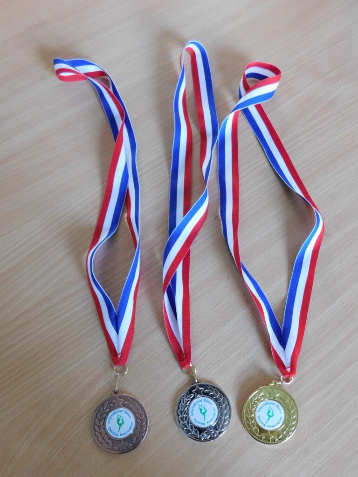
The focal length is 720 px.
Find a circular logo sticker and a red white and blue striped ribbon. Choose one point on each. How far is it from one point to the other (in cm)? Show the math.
Circular logo sticker: at (203, 412), depth ≈ 58.8 cm
Red white and blue striped ribbon: at (182, 196), depth ≈ 68.7 cm
Gap across the image ≈ 18.3 cm
Depth gap = 68.7 - 58.8 = 9.9 cm
Straight-line distance = √(gap across the image² + depth gap²) = √(18.3² + 9.9²) = 20.8 cm
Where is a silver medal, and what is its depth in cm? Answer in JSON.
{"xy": [203, 412], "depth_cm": 58.8}
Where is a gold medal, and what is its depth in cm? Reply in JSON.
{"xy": [271, 414], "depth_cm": 58.7}
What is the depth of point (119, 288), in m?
0.644
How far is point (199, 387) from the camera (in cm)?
59.6
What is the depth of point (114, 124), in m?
0.725
